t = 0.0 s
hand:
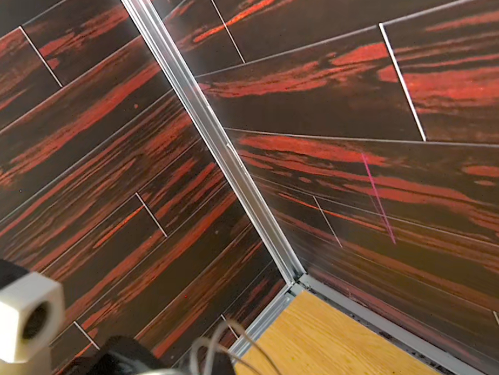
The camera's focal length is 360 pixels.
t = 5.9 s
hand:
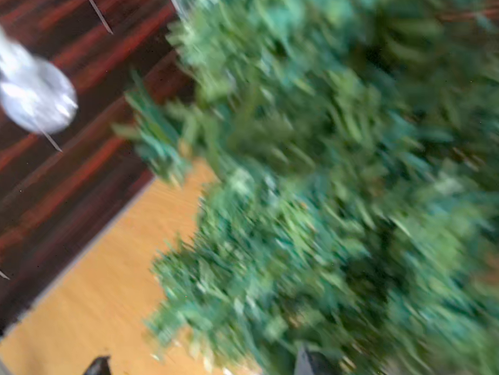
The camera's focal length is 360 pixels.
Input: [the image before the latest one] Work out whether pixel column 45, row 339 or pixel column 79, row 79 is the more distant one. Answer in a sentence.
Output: Ranking pixel column 45, row 339 and pixel column 79, row 79 by depth, the farther comes out as pixel column 79, row 79.
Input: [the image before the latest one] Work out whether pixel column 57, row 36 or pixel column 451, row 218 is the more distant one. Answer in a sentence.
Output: Between pixel column 57, row 36 and pixel column 451, row 218, the greater distance from the camera belongs to pixel column 57, row 36.
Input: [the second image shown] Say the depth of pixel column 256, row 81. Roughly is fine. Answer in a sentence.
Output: The distance between the lens and pixel column 256, row 81 is 10 centimetres.
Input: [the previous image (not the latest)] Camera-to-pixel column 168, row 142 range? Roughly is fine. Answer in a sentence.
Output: Pixel column 168, row 142 lies at roughly 73 centimetres from the camera.
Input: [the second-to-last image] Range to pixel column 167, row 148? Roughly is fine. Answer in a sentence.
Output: The z-distance from the camera to pixel column 167, row 148 is 73 centimetres.
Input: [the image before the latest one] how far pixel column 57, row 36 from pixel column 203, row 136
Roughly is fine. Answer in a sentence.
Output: As the crow flies, pixel column 57, row 36 to pixel column 203, row 136 is 33 centimetres.
